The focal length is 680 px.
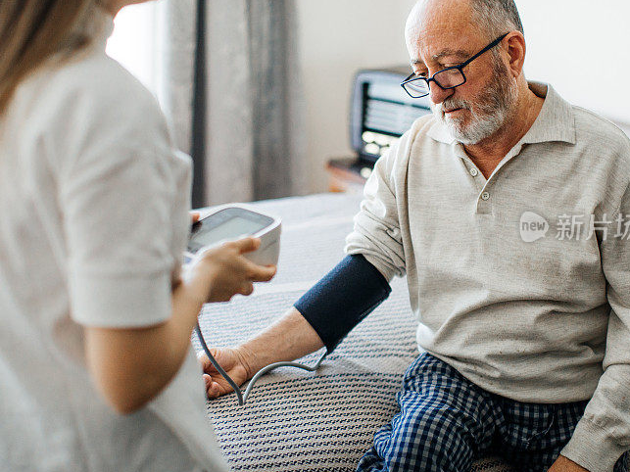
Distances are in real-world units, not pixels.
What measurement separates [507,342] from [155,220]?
78cm

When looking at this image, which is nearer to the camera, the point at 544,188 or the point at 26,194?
the point at 26,194

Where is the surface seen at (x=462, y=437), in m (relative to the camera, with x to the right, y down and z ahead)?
(0.24, 0.33, 1.12)

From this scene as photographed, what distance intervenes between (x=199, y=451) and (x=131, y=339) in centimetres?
20

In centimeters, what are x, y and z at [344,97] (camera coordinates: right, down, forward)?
(14, -66, 323)

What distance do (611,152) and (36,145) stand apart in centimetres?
91

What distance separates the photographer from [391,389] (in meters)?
1.34

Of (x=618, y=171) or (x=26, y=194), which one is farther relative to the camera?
(x=618, y=171)

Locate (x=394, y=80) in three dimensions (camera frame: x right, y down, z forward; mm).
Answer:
(294, -575, 2505)

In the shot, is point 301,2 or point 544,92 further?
point 301,2

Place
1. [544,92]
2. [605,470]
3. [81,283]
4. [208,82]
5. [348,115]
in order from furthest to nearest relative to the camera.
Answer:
[348,115] > [208,82] > [544,92] > [605,470] > [81,283]

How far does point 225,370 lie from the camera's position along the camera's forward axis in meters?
1.31

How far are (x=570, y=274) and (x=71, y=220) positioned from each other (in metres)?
0.86

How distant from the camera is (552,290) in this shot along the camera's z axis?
1164 mm

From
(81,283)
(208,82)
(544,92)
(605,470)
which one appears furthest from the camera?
(208,82)

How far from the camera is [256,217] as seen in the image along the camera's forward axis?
1.04 m

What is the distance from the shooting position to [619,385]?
111 centimetres

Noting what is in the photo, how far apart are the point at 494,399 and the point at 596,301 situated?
0.25 m

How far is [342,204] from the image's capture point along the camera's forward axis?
87.0 inches

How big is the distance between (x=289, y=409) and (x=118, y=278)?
715 mm

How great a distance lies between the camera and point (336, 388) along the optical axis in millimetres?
1312

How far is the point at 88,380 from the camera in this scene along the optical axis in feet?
2.32

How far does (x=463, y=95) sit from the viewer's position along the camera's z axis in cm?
120
